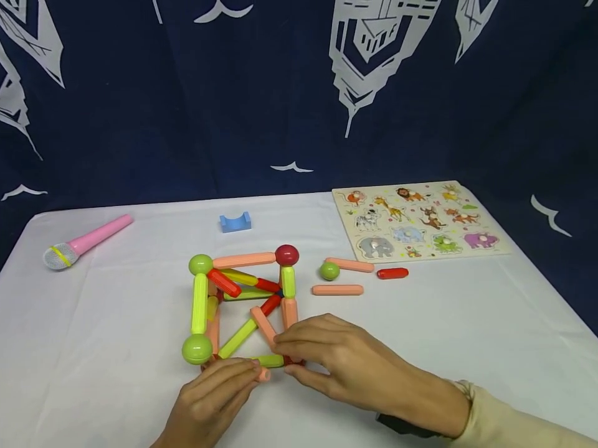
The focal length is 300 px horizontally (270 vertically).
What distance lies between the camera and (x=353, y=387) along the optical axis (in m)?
0.28

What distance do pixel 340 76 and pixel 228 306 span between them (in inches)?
17.75

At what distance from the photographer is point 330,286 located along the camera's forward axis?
0.53 m

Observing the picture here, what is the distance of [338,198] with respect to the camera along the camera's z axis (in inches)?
27.25

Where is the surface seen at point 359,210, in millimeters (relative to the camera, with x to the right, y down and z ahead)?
(129, -34, 673)

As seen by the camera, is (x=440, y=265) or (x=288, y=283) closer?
(x=288, y=283)

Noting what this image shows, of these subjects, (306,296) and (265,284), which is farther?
(306,296)

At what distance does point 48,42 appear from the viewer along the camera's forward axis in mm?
323

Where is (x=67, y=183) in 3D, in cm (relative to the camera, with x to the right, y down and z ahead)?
(-47.2, -9.3, 54.3)

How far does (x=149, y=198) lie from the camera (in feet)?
2.07

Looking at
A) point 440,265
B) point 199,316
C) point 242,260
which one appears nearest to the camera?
point 199,316

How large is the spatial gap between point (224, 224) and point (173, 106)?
0.26 meters

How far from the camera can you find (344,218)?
0.65 meters

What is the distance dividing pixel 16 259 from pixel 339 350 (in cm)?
63.6

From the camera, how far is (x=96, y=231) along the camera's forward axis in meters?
0.54

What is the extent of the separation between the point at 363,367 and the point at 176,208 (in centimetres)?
52.8

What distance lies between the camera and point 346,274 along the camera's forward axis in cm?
56.4

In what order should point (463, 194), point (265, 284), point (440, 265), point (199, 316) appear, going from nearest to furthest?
point (199, 316)
point (265, 284)
point (440, 265)
point (463, 194)

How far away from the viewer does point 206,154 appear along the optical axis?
1.804 ft

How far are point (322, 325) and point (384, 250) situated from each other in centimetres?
31.8

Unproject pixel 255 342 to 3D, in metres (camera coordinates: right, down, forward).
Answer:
(-0.069, 0.209, 0.466)

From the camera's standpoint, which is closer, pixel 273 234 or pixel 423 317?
pixel 423 317

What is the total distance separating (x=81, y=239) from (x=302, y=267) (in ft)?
1.41
